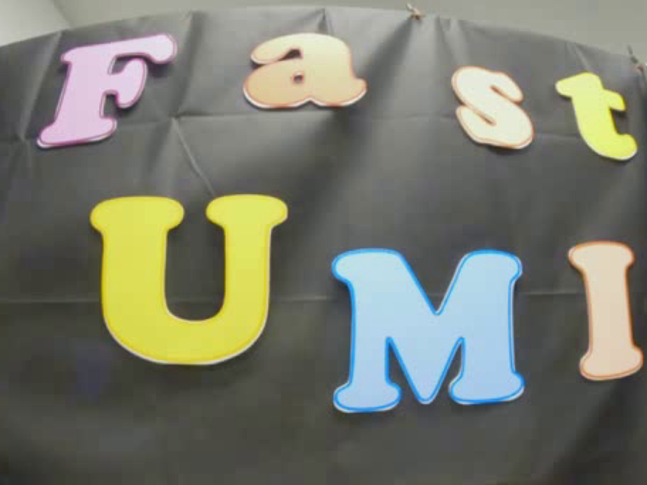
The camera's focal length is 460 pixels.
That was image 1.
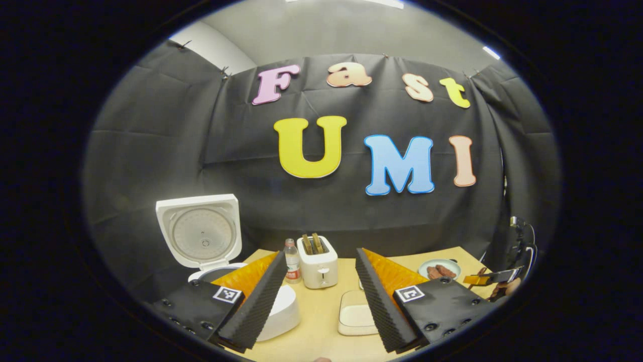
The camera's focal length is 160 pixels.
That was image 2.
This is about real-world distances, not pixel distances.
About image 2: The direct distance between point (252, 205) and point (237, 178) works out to 19.4 cm.
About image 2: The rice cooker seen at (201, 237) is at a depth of 36.5 cm.
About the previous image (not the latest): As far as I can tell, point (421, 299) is 82.3 cm from the camera.
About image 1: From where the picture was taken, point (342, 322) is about 80.5 cm away.
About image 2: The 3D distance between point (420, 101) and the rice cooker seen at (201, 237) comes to 122.0 cm.
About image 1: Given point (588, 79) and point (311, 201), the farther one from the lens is point (588, 79).
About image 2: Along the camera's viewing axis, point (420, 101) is 66.9 cm out.
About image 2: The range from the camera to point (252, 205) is 81.9 cm.
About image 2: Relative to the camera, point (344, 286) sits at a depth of 54.6 cm.
